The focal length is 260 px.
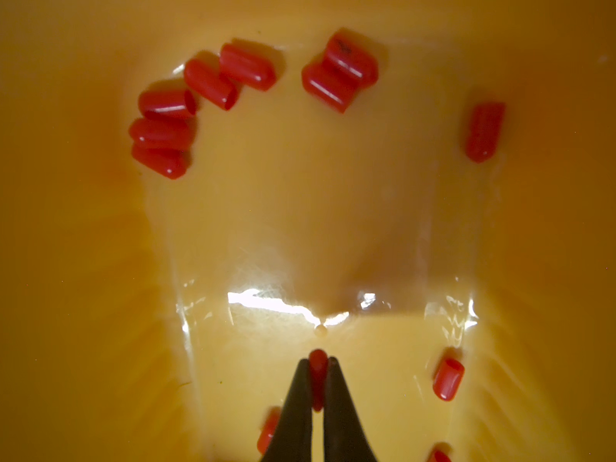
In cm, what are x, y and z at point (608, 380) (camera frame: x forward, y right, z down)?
(6.6, 7.8, 3.6)

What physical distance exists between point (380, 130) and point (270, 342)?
0.099 m

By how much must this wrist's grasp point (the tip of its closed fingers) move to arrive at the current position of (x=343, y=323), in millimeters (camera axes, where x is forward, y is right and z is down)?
(22, 12, -10)

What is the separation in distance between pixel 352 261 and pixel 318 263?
0.014m

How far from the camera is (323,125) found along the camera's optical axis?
0.096 meters

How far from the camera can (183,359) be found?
0.127m

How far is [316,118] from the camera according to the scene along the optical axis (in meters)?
0.095

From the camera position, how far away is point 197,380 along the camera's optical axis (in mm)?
133

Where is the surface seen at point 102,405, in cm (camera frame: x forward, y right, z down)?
(9.2, -6.9, 5.5)

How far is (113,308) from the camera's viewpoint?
94 millimetres

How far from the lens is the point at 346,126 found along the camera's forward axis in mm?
95

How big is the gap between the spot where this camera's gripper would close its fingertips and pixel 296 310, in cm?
2.9

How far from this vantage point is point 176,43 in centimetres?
8.7

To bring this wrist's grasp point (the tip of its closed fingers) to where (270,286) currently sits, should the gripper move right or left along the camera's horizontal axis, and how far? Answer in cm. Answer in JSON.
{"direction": "left", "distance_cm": 2.0}

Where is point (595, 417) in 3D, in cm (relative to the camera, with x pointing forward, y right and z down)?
(6.9, 7.9, 4.7)

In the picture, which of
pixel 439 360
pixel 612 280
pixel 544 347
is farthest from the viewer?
pixel 439 360

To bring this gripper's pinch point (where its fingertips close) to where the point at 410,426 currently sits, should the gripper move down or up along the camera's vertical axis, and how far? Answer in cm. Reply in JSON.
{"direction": "down", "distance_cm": 4.2}

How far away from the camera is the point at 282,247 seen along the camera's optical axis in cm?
11.0

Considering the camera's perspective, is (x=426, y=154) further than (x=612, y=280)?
Yes

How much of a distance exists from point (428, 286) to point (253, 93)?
0.328 feet

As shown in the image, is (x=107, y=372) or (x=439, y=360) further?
(x=439, y=360)

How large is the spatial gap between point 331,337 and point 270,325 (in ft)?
0.094

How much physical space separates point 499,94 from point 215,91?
0.097 m

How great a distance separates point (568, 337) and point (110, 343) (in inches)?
5.84

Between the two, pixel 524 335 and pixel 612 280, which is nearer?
pixel 612 280

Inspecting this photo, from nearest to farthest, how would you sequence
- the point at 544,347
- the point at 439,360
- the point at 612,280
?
the point at 612,280
the point at 544,347
the point at 439,360

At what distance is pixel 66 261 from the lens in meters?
0.079
